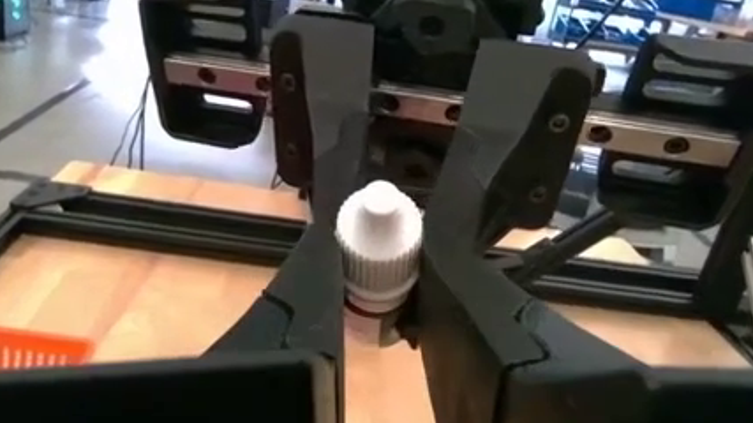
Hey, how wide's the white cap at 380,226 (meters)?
0.012 meters
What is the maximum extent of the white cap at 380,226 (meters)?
0.021 meters
